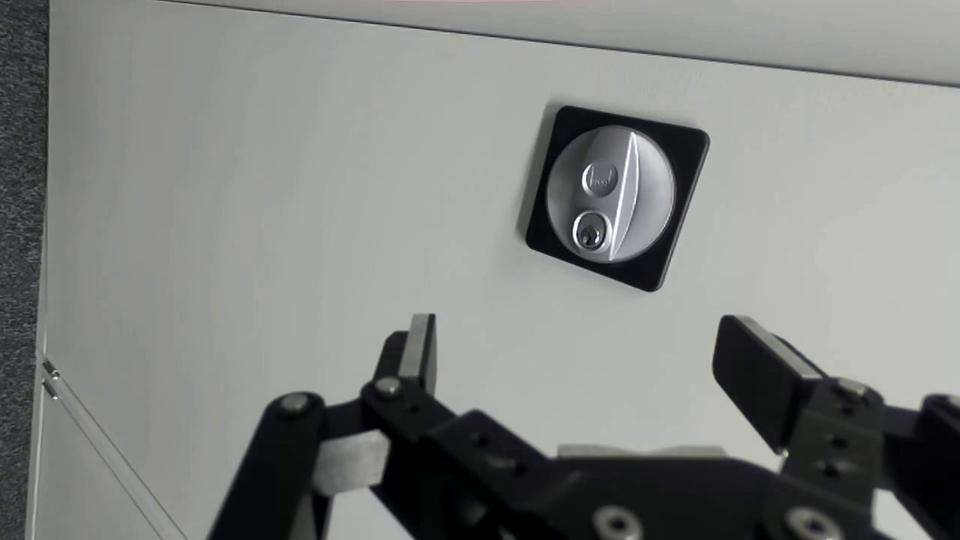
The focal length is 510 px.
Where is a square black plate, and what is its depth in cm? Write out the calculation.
Position in the image: (685, 141)
Opposite edges: (586, 268), (636, 118)
Apparent span = √((636 − 586)² + (268 − 118)²) = 158 px
Actual span ≈ 9.0 cm
Depth = focal length × actual span / apparent span = 510 × 9.0 / 158 = 29.1 cm
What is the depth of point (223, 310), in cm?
55.2
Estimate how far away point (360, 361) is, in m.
0.430
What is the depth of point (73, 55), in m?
0.771
